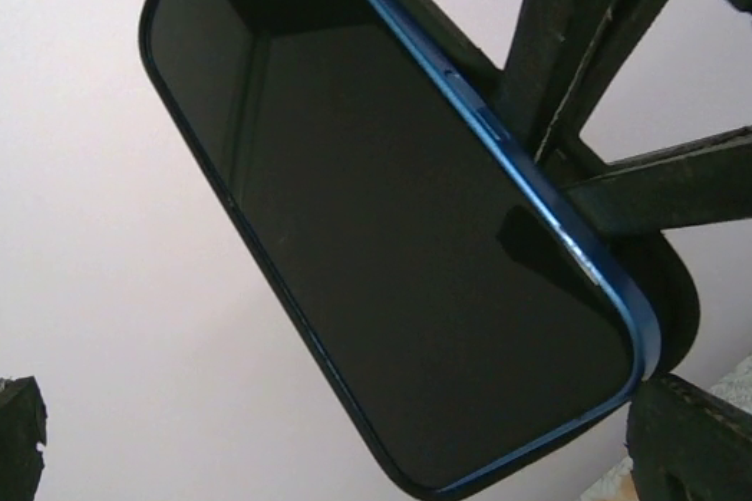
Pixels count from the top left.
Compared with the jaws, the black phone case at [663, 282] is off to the right.
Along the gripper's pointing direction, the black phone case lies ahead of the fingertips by 0.5 inches.
